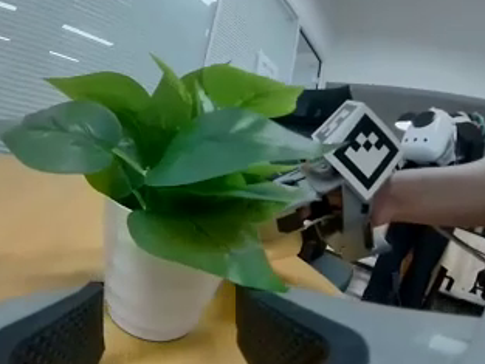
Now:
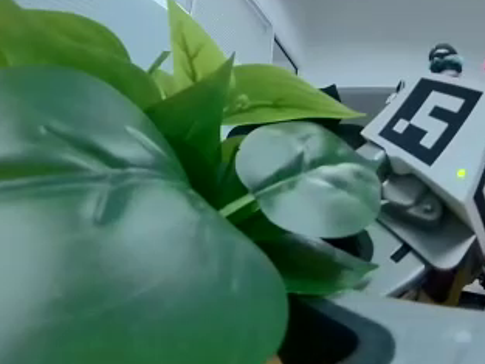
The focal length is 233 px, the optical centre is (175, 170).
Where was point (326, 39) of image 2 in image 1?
[352, 35]
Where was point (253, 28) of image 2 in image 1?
[279, 19]
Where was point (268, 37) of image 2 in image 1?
[294, 29]
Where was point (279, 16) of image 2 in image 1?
[307, 9]
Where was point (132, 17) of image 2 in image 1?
[161, 3]
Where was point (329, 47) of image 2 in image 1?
[354, 43]
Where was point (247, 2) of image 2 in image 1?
out of view
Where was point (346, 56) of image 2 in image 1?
[371, 54]
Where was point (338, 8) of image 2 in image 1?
[367, 5]
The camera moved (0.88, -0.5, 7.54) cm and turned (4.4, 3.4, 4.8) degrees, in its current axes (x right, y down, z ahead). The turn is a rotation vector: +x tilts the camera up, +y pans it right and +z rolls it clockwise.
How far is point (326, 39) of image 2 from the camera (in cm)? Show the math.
In image 1: (352, 35)
Lens distortion: too large to triangulate
Depth by eye ≈ 259.4 cm
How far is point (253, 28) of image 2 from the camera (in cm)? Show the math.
In image 1: (279, 19)
Lens distortion: too large to triangulate
Depth by eye ≈ 184.3 cm
